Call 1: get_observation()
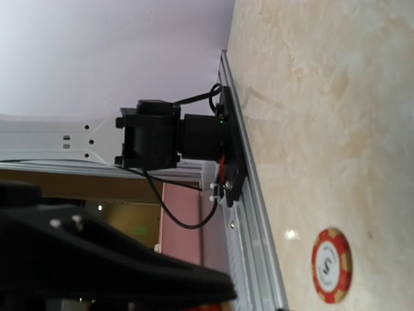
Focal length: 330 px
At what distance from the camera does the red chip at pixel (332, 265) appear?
I'd estimate 15.9cm.

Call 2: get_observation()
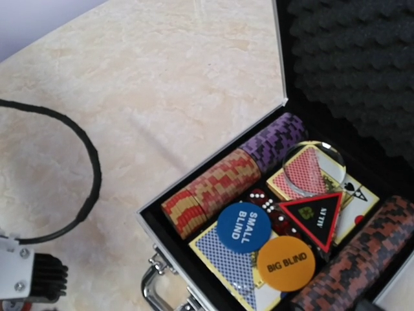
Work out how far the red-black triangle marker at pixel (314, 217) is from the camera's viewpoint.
Depth: 27.9cm.

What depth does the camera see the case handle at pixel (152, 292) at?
I'd say 28.4cm.

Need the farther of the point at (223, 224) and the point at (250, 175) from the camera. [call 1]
the point at (223, 224)

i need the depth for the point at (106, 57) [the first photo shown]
It's 60.2cm away.

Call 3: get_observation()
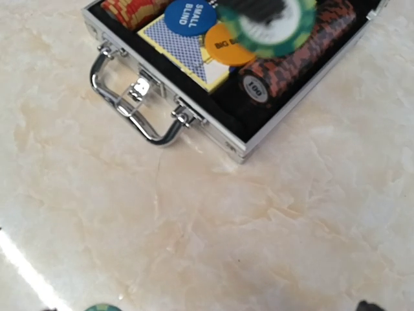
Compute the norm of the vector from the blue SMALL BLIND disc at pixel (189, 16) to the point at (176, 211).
Roughly 17.4cm.

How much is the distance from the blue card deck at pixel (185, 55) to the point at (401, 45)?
They're about 24.9cm apart.

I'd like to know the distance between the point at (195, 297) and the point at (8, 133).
Close to 21.3cm.

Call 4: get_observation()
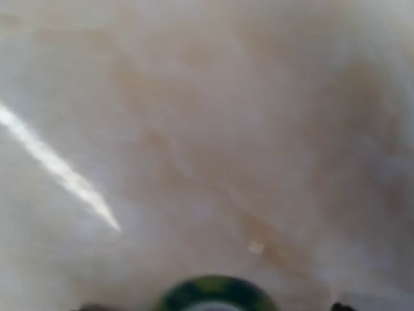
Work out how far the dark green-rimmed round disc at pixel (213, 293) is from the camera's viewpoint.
9.4cm or so.

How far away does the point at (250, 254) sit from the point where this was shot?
9.5cm.

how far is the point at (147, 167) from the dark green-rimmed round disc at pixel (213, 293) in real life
approx 4.2cm

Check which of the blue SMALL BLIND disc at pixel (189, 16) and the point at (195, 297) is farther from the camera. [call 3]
Farther: the blue SMALL BLIND disc at pixel (189, 16)

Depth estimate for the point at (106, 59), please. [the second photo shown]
51.2cm from the camera.

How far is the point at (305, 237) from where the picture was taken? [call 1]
I'd estimate 20.2cm.

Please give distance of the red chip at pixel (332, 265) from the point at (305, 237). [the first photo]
Straight line: 4.3cm.

